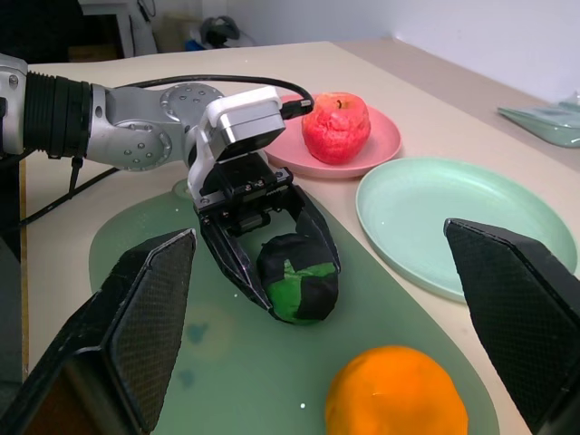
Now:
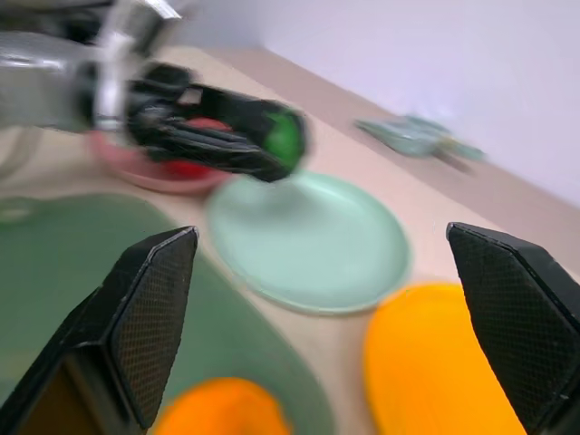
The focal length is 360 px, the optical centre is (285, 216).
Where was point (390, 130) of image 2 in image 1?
[542, 118]
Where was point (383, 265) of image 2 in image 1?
hidden
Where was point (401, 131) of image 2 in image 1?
[557, 120]
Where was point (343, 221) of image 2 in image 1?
[491, 214]
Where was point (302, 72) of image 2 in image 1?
[435, 61]
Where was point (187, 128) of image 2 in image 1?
moved
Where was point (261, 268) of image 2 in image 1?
[407, 253]
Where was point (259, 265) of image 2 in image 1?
[405, 250]
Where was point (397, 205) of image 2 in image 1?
[552, 200]
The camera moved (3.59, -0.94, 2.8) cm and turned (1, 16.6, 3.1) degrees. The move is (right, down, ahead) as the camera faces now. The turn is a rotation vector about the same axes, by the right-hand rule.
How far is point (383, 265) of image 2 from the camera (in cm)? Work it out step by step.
In image 1: hidden, so can't triangulate
Depth ≈ 32.9 cm
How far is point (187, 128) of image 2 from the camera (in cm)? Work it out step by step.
In image 1: it moved, so can't triangulate
Depth ≈ 24.1 cm
